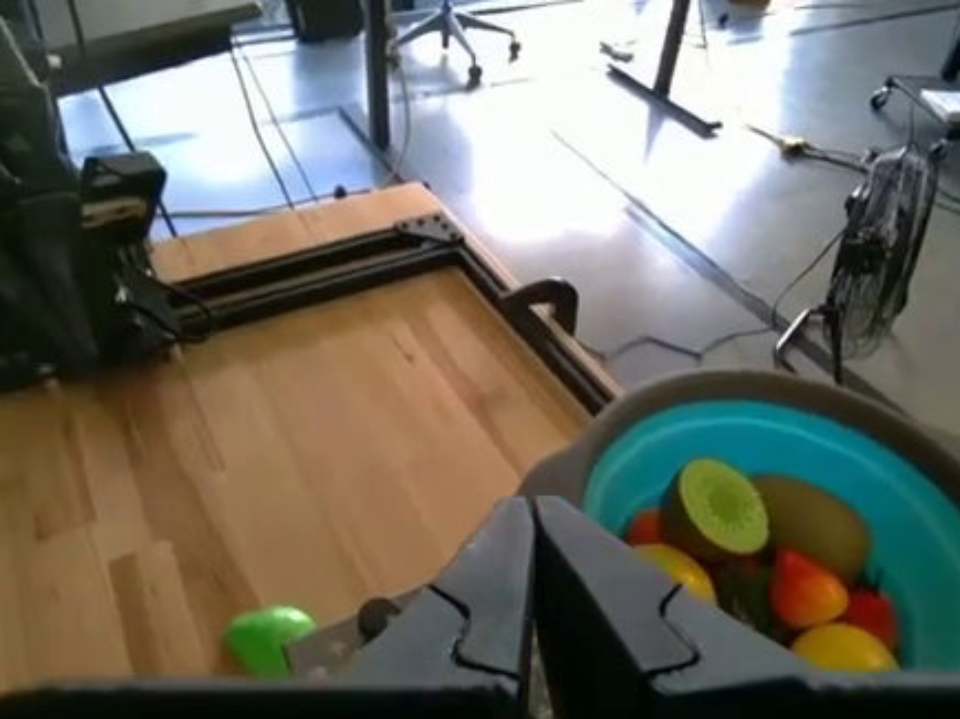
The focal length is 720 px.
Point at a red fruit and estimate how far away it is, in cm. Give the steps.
Position in the image: (808, 598)
Edges: (784, 623), (819, 566)
Size in the image = √((819 − 784)² + (623 − 566)²) = 67 px
Physical size ≈ 3.0 cm
Distance = focal length × physical size / size in the image = 720 × 3.0 / 67 = 32.2 cm
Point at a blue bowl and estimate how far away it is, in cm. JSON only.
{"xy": [932, 560], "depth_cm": 33.2}
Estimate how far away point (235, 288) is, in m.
0.743
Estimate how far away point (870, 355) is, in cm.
206.9
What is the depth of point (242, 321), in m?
0.713
